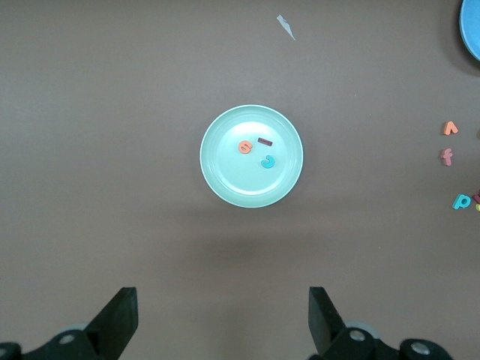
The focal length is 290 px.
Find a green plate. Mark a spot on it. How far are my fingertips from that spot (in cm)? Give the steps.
Where the fingertips would meet: at (224, 293), depth ≈ 16.4 cm
Green plate: at (225, 180), depth ≈ 58.2 cm
Ahead = object depth - fingertip depth = 58.2 - 16.4 = 41.8 cm
Right of the fingertips ≈ -2.4 cm
Down from the fingertips ≈ -6.8 cm
Distance = √(ahead² + right² + down²) = √(41.8² + (-2.4)² + (-6.8)²) = 42.4 cm
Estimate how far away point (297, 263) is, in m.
0.606
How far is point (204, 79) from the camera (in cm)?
56.3
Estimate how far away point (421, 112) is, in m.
0.553
